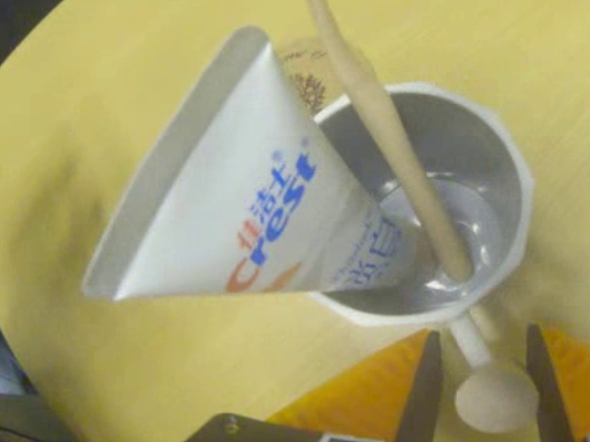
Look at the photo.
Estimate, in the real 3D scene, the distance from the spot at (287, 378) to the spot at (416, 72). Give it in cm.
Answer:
About 22.7 centimeters.
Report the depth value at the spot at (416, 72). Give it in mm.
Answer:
About 246 millimeters.
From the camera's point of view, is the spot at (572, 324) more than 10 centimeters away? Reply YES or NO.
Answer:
YES.
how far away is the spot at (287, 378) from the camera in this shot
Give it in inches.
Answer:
About 9.4 inches.
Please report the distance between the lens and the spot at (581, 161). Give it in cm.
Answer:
About 19.0 centimeters.
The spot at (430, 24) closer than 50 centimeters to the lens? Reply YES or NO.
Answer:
YES.
